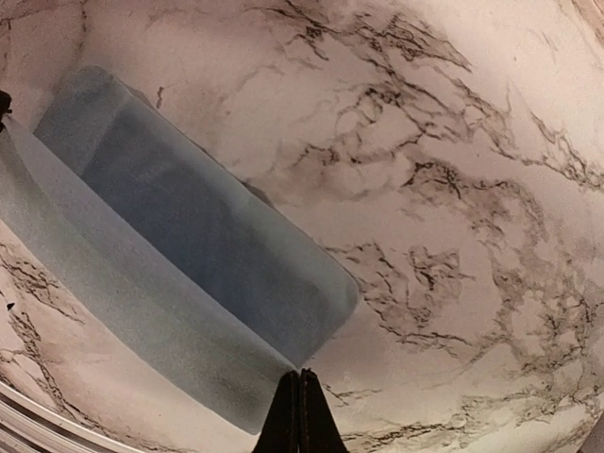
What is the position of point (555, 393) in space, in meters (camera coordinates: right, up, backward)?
(0.175, -0.113, -0.149)

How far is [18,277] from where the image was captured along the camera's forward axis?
0.328ft

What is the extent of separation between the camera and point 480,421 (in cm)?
14.0

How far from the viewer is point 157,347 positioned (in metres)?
0.11

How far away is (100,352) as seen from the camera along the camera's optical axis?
0.356ft

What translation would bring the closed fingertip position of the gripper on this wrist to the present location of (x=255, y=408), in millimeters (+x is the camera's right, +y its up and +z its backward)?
(-17, -22, -23)

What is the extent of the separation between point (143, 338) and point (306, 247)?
71 mm

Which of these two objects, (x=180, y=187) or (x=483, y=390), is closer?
(x=180, y=187)

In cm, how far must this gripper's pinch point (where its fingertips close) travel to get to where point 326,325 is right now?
3.0

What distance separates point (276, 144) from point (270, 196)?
18mm

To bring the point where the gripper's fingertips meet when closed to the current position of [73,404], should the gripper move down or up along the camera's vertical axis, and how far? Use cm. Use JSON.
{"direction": "down", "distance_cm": 3.1}

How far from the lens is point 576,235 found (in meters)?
0.13

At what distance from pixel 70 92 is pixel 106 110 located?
0.062 feet

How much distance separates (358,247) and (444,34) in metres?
0.10

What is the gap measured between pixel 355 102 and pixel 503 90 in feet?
0.24

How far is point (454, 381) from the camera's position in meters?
0.13

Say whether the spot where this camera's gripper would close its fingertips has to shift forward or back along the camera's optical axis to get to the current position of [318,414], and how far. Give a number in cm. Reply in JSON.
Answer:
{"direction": "back", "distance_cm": 2.4}

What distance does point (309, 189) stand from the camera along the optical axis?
0.11 m

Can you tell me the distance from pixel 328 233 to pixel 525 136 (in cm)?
10.3

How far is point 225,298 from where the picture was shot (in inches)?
4.38

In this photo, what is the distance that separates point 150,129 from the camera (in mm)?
100

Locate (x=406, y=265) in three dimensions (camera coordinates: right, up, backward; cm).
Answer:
(4.3, -1.6, -11.9)

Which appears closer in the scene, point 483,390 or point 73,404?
point 73,404

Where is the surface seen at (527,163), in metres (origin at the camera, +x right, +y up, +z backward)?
(0.106, 0.028, -0.121)

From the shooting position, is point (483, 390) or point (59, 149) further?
point (483, 390)
